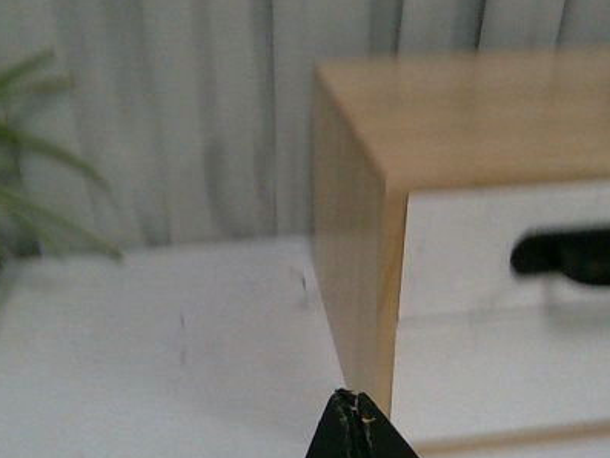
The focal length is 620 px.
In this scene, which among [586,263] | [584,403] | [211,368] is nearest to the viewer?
[586,263]

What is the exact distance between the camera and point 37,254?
2.158ft

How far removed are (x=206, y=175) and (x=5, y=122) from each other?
19.9cm

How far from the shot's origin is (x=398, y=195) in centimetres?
31.7

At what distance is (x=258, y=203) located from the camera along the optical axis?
67.1cm

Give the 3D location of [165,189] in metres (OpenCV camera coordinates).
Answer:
(-0.147, -0.041, 0.642)

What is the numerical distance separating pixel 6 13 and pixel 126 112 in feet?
0.433

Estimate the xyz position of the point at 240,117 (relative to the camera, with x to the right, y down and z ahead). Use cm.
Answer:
(-6.5, -11.0, 61.5)

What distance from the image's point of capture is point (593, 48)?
582 mm

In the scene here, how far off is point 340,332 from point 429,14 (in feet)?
1.026

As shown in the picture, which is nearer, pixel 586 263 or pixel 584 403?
pixel 586 263

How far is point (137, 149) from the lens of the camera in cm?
61.5

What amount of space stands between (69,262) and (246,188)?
209 millimetres

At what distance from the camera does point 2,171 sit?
23.40 inches

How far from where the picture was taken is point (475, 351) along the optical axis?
1.225 ft

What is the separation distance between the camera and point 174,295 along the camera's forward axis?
60.3cm

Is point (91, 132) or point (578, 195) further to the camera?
point (91, 132)

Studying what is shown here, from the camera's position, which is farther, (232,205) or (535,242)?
(232,205)

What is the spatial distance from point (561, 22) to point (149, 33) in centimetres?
39.3

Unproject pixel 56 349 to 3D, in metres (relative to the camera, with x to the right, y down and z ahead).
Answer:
(-0.219, 0.106, 0.525)

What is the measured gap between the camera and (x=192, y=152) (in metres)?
0.626

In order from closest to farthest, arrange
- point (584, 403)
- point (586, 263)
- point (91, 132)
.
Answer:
point (586, 263) → point (584, 403) → point (91, 132)

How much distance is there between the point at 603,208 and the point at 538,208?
3.8cm
